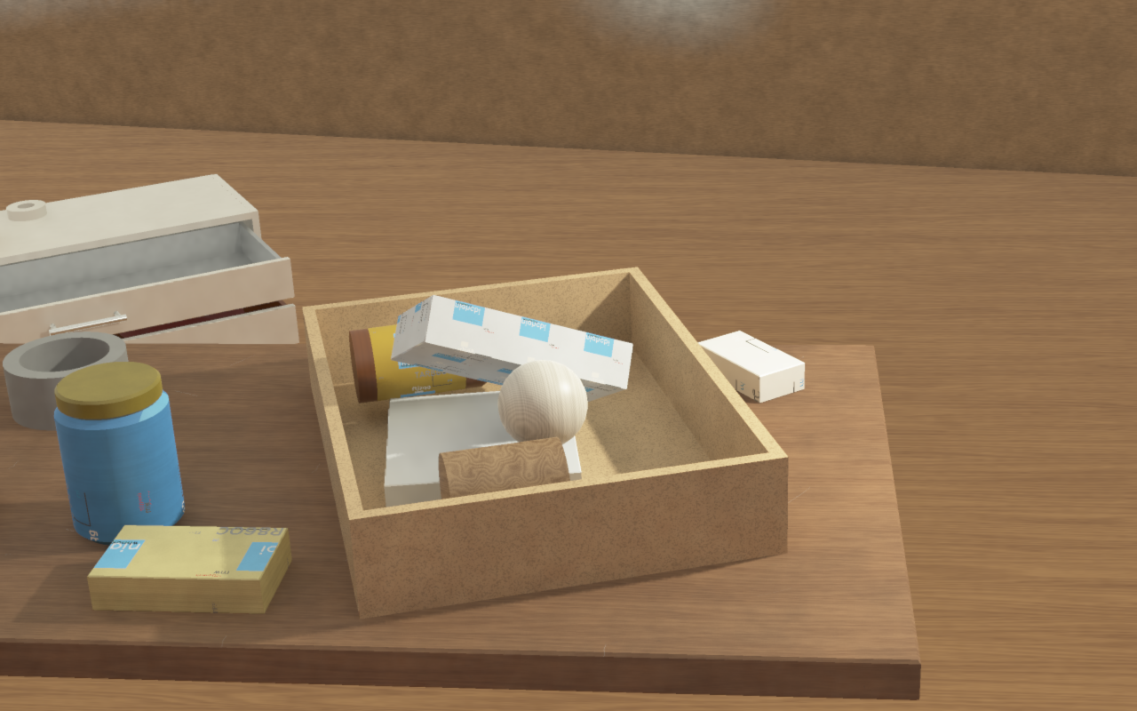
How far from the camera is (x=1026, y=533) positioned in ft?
9.165

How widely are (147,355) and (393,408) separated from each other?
31.4 centimetres

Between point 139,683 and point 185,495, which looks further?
point 139,683

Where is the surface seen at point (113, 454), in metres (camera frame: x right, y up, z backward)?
(-0.324, -0.070, -1.190)

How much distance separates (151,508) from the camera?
1217 millimetres

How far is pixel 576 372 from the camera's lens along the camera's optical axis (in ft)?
4.193

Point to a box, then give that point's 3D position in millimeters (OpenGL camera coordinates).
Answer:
(191,570), at (-255, -145, -1132)

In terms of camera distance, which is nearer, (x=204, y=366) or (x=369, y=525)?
(x=369, y=525)

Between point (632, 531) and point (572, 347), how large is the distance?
7.65 inches

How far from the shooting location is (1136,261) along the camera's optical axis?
3.952 meters

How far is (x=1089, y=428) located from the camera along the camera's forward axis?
3.146 metres

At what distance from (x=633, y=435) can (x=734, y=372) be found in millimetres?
125

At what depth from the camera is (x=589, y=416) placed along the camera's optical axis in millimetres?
1387

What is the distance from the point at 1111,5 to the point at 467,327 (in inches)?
142.07

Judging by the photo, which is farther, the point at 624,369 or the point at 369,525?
the point at 624,369

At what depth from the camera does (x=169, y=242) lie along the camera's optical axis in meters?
3.095

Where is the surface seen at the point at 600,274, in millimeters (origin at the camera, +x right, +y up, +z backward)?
(28, 72, -1491)

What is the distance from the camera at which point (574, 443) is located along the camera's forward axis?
50.97 inches
